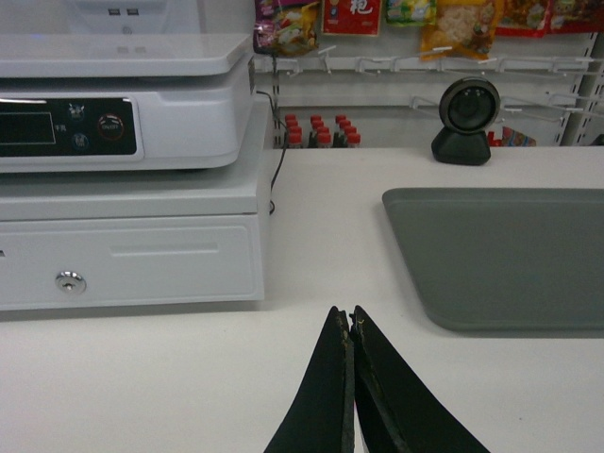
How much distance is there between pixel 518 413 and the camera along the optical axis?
0.819 feet

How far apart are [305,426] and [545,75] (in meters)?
1.373

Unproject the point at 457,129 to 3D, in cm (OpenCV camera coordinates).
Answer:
(25.1, -17.8, 64.4)

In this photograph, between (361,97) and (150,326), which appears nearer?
(150,326)

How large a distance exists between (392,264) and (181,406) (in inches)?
9.40

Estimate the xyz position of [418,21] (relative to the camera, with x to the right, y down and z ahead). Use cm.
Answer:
(29.0, -56.5, 100.3)

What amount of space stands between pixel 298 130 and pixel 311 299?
27.40 inches

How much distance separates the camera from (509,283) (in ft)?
1.194

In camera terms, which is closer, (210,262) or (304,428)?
(304,428)

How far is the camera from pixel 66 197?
10.70 inches

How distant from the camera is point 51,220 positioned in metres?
0.275

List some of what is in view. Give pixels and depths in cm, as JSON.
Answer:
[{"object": "key lock", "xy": [70, 282], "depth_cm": 29.8}]

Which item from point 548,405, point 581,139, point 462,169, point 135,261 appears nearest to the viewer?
point 548,405

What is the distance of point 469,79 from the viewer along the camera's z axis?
0.614m

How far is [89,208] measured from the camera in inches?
10.73

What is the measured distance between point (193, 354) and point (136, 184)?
13.7 cm

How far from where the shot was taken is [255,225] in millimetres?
289

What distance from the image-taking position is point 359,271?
388 millimetres
